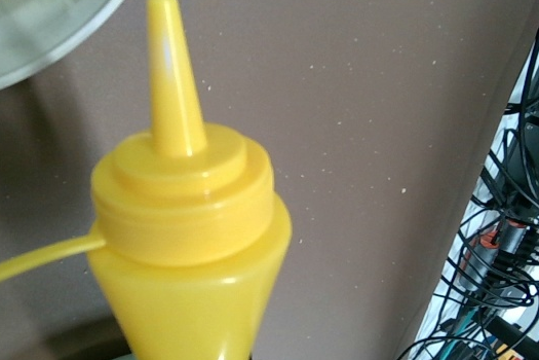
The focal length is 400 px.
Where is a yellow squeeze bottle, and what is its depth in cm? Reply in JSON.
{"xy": [194, 223], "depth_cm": 6.7}
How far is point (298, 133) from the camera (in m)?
0.257
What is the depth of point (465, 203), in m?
0.487
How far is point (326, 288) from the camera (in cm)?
38.7
